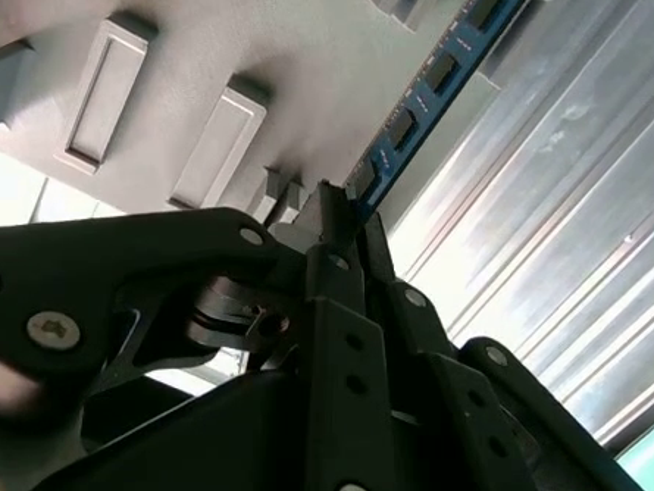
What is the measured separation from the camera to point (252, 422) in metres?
0.08

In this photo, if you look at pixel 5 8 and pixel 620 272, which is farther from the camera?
pixel 620 272

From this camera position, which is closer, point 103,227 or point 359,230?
point 103,227

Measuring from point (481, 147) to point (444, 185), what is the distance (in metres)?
0.02

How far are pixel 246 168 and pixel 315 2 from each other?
0.224ft

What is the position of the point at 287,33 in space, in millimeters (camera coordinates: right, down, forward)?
(-15, -77, 213)

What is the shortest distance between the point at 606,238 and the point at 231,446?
241mm

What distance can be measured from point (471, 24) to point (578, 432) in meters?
0.10

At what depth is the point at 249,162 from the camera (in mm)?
237

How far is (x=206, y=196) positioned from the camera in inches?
9.20

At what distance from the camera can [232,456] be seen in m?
0.07

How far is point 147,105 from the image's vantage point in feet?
0.73

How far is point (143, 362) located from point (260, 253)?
0.099 feet

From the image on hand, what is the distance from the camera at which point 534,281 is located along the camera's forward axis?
0.915ft

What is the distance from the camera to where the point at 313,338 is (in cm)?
9.2

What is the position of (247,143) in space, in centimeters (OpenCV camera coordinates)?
(-3.0, -3.9, 22.2)

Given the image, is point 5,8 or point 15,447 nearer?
point 15,447

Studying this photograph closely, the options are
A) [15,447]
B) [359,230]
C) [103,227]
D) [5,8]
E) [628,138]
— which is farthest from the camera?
[628,138]

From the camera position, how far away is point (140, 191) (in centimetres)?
24.1

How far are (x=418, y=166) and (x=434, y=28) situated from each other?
5.4 cm

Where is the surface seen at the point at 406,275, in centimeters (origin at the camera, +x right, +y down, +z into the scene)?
(3.7, 1.4, 27.4)

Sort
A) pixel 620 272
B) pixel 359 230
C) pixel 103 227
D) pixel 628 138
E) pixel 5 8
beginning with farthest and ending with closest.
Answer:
pixel 620 272, pixel 628 138, pixel 5 8, pixel 359 230, pixel 103 227

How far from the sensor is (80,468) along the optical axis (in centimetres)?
6.2
